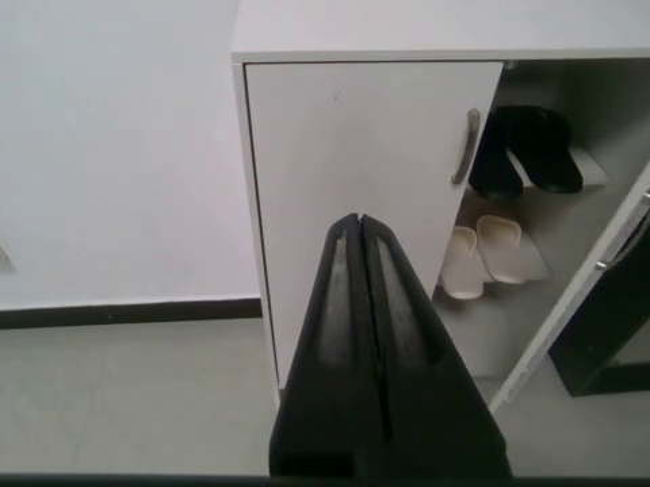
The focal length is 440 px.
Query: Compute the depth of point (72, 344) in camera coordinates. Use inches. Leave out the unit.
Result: 41.2
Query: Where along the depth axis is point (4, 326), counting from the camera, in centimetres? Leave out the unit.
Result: 105.3
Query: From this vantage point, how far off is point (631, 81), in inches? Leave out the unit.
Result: 23.2
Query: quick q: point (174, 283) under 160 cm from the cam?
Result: Yes.
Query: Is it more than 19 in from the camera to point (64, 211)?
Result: Yes.
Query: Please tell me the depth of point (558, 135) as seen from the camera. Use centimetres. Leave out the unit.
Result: 67.5
